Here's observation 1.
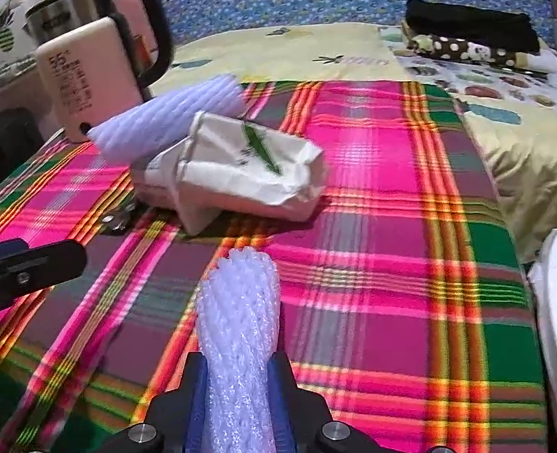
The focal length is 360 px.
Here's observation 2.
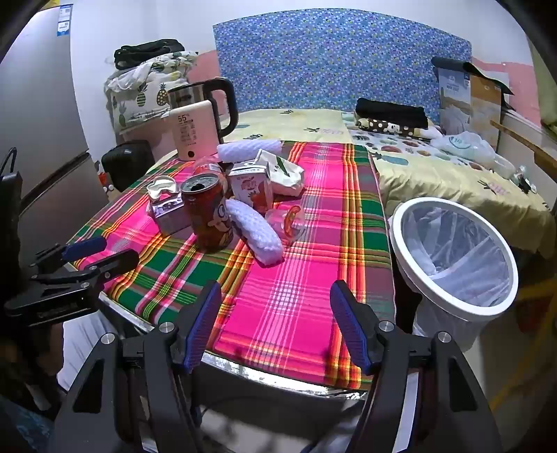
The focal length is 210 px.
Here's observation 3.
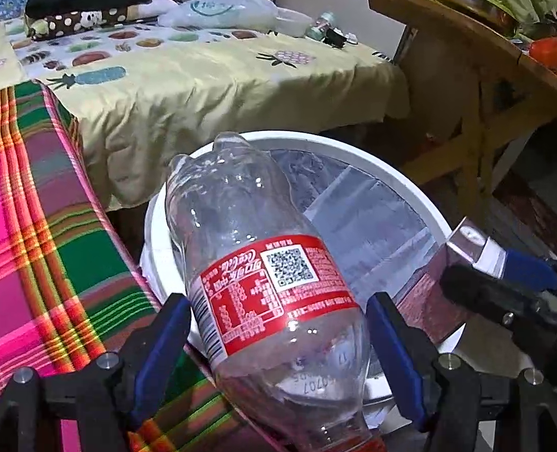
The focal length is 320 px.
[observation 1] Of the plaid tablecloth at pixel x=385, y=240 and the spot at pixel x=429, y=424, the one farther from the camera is the plaid tablecloth at pixel x=385, y=240.
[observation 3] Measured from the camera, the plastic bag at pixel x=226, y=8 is 81 centimeters away.
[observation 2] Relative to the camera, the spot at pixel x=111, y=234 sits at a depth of 31 centimeters.
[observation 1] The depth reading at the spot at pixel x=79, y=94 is 40 centimeters.
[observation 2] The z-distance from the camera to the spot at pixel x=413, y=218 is 31 centimeters.
